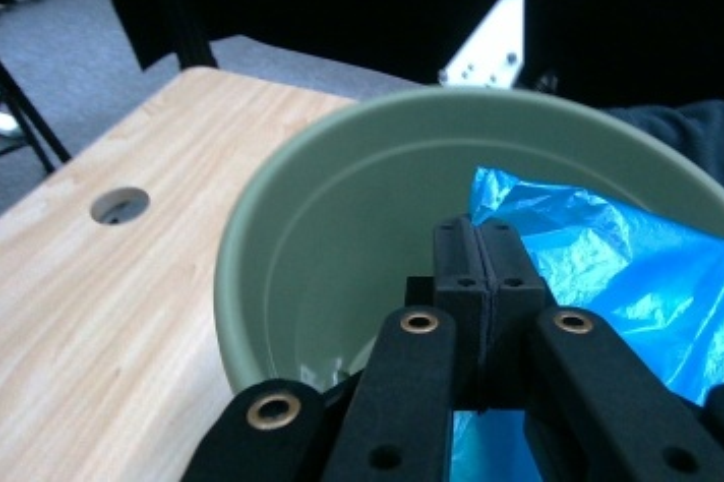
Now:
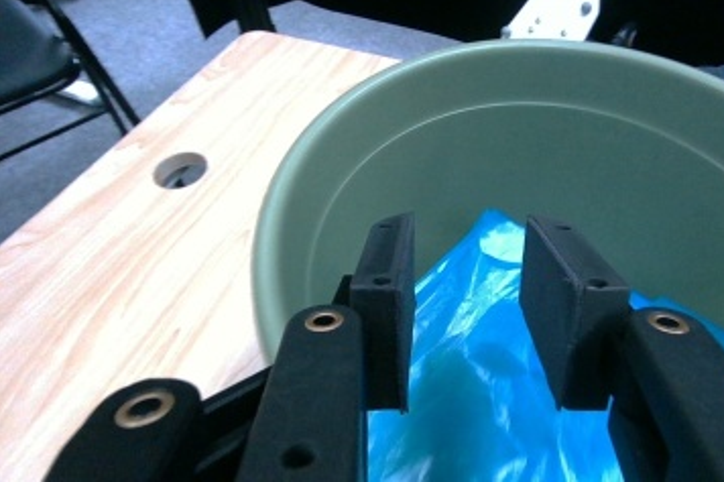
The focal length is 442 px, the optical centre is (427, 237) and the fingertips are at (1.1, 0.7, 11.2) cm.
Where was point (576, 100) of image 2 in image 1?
[508, 140]
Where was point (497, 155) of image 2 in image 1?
[439, 192]
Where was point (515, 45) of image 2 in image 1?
[456, 92]
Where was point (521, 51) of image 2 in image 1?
[461, 98]
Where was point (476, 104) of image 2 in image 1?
[421, 143]
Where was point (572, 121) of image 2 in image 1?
[505, 157]
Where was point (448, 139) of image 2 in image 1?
[394, 177]
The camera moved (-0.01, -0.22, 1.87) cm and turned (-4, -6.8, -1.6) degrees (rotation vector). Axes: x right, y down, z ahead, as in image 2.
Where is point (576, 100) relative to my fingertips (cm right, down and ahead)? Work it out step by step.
In image 1: (508, 140)
Lens distortion: small, but the point shifts too little to triangulate reliably
Depth: about 21.7 cm
Right of the camera = (x - centre x) * depth / focal length = (576 - 427) * 21.7 / 442 = 7.3 cm
Down from the camera = (y - centre y) * depth / focal length = (100 - 237) * 21.7 / 442 = -6.7 cm
From the fingertips = (right, down, depth) - fingertips = (7.3, -6.7, 21.7) - (1.1, 0.7, 11.2) = (6.2, -7.4, 10.5) cm
Would the fingertips close on that exact spot? no
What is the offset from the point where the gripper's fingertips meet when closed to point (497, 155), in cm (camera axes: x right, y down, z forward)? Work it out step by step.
In image 1: (439, 192)
Lens distortion: small
Corrected for the turn = (439, 192) rotated by (4, 6.8, 1.6) degrees = (494, 161)
Disparity in y = 161 - 155 = 6 px, too small to triangulate
Depth: about 23.1 cm
Right of the camera = (x - centre x) * depth / focal length = (497 - 427) * 23.1 / 442 = 3.7 cm
Down from the camera = (y - centre y) * depth / focal length = (155 - 237) * 23.1 / 442 = -4.3 cm
From the fingertips = (right, down, depth) - fingertips = (3.7, -4.3, 23.1) - (1.1, 0.7, 11.2) = (2.6, -5.0, 11.9) cm
Would the fingertips close on that exact spot? no
